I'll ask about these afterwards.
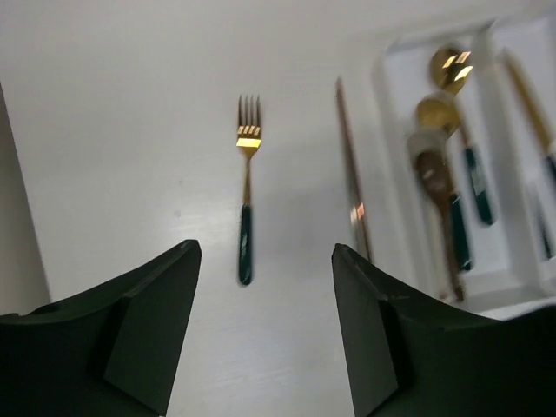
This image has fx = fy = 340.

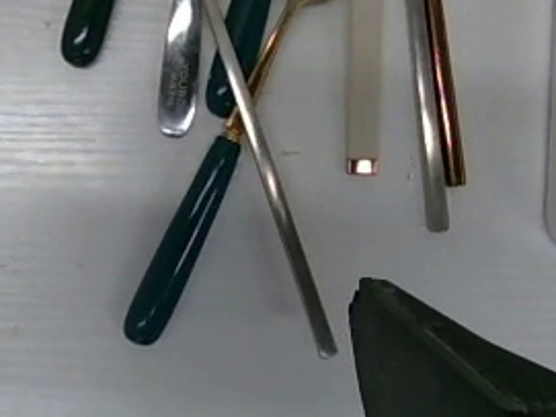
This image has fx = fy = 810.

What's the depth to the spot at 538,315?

32.4 centimetres

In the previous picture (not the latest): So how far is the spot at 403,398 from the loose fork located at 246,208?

28.9 centimetres

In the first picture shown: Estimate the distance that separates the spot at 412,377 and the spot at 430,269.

31.4 centimetres

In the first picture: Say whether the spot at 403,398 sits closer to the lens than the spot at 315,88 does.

yes

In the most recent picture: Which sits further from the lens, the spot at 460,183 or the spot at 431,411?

the spot at 460,183

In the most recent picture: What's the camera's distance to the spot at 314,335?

29.8 centimetres

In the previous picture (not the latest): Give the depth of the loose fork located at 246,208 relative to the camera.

35.1 centimetres

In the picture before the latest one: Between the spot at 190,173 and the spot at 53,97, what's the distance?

16.4 centimetres

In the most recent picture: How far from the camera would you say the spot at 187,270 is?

29.4 centimetres

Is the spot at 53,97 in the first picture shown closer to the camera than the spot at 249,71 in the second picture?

no

